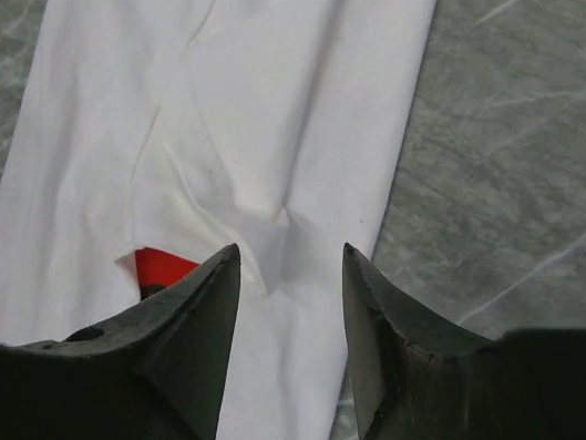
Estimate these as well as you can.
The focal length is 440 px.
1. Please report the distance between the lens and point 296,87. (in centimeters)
28.3
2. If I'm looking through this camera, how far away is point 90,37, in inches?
11.6
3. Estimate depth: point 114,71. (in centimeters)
29.2
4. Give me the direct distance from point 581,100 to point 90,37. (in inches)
12.8
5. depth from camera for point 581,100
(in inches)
10.3
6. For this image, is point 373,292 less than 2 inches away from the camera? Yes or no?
no
